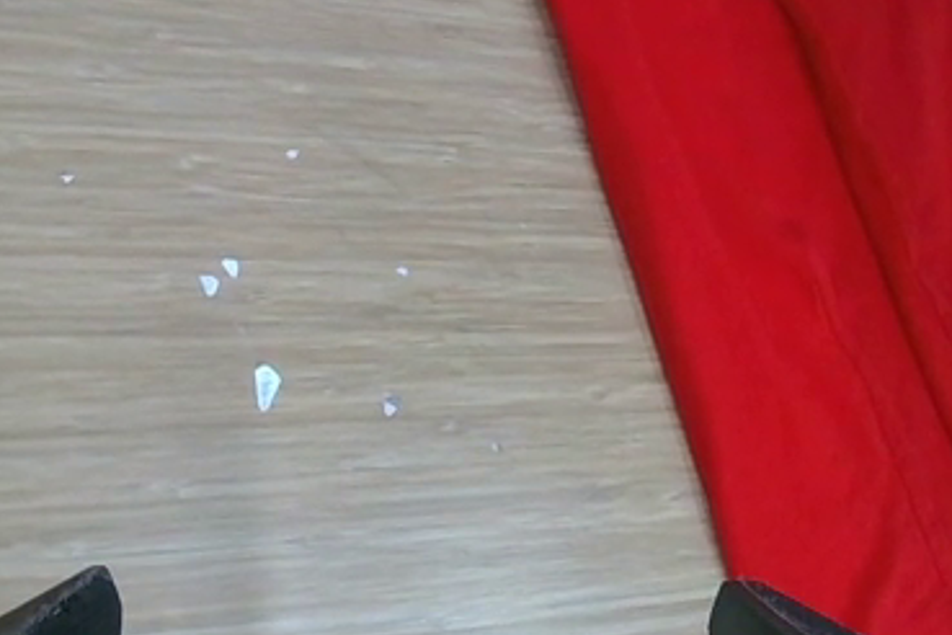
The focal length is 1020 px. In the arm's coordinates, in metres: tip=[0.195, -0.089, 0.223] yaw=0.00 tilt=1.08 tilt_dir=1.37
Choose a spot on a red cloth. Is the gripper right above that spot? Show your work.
Red cloth: at (757, 9)
Going straight down, the gripper lands at: (214, 623)
Offset right in the image ≈ 0.237 m
Offset up in the image ≈ 0.281 m
Image right, in the arm's axes = (cos(yaw), sin(yaw)) = (cos(0.00), sin(0.00)) = (1.000, 0.000)
Image up, in the arm's axes = (-sin(yaw), cos(yaw)) = (0.000, 1.000)
Move = offset right * image right + offset up * image up = 0.237 * (1.000, 0.000) + 0.281 * (0.000, 1.000) = (0.237, 0.281) m
Goal = tip + move = (0.195, -0.089) + (0.237, 0.281) = (0.432, 0.192) m
Length of the move = sqrt(0.237^2 + 0.281^2) = 0.368 m
Lined up (within 0.02 m)? 0.368 >= 0.02, so no
